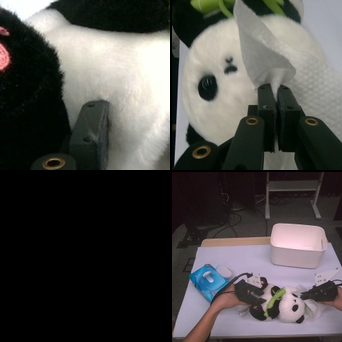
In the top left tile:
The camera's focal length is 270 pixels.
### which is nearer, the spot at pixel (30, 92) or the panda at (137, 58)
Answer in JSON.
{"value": "spot at pixel (30, 92)"}

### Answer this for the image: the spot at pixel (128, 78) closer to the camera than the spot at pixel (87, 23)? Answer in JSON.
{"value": true}

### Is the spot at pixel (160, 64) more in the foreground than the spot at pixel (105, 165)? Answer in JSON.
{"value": false}

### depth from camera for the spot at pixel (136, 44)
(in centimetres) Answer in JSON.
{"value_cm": 12.1}

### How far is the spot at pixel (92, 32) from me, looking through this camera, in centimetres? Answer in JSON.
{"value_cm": 12.9}

